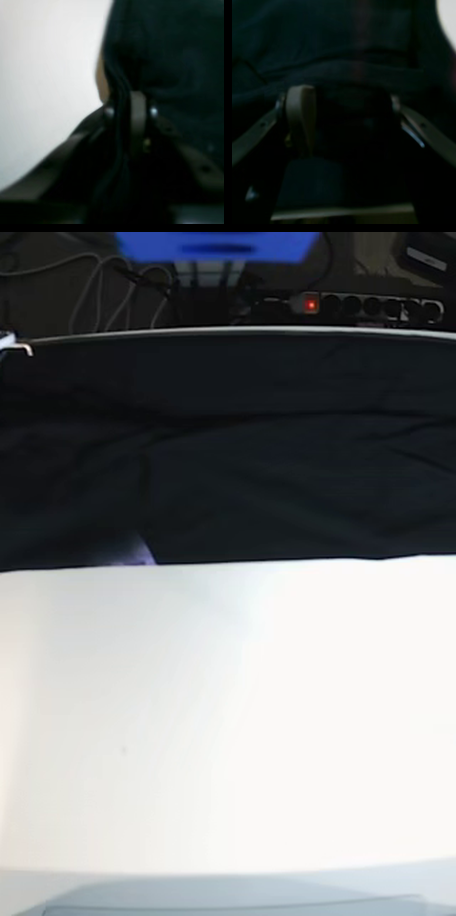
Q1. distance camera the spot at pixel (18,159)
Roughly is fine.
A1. 12 cm

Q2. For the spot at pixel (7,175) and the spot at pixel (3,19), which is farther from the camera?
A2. the spot at pixel (3,19)

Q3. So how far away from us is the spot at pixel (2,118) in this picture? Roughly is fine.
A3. 13 cm

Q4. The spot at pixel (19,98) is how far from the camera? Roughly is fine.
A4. 13 cm

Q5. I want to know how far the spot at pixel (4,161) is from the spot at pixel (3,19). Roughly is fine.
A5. 11 cm

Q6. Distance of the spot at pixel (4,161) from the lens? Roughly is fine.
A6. 12 cm

